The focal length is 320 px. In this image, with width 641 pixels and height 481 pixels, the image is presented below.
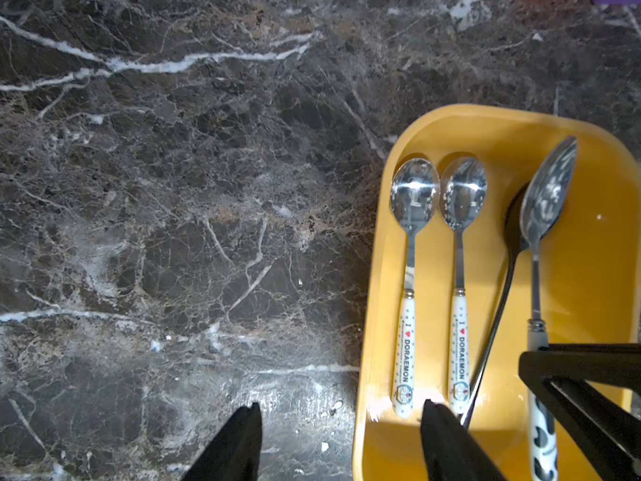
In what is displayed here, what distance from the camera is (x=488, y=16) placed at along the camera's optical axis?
0.801 ft

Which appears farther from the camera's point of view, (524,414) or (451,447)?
(524,414)

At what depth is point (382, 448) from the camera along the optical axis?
0.24 m

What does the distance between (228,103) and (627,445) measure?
28.7 centimetres

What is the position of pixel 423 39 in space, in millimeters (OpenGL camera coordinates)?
(81, 148, -244)

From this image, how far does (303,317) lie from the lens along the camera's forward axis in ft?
0.80

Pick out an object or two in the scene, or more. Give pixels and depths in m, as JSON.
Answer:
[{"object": "shallow yellow plastic storage box", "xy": [615, 267], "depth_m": 0.192}, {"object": "steel spoon", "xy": [547, 194], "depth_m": 0.186}]

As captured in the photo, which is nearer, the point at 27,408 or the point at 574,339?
the point at 574,339

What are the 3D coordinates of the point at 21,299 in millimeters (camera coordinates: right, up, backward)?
(-217, -41, -242)

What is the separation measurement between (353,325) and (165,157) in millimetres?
185

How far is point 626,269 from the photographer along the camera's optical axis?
0.606ft

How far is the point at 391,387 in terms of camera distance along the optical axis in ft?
0.79

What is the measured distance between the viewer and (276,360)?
24.4 centimetres

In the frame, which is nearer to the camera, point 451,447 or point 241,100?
point 451,447

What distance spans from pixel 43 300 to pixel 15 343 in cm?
3.5

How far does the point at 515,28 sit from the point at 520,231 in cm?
15.4

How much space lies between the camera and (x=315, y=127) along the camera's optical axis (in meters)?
0.24

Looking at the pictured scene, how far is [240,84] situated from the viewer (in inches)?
9.57
